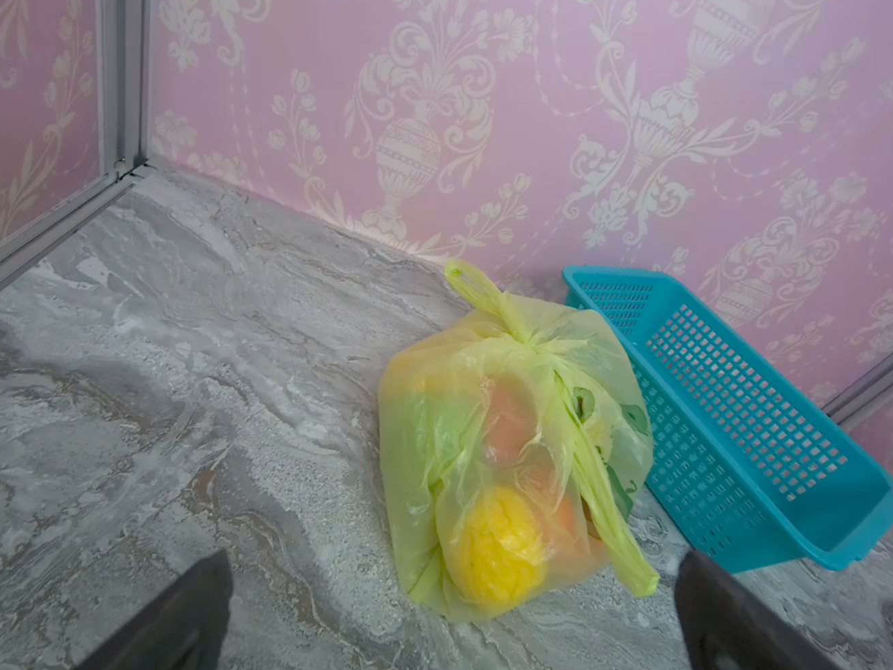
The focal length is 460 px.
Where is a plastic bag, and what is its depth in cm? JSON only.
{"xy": [514, 412], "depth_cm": 33.6}
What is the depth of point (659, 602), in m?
0.387
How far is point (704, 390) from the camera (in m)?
0.628
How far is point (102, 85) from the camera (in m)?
0.503
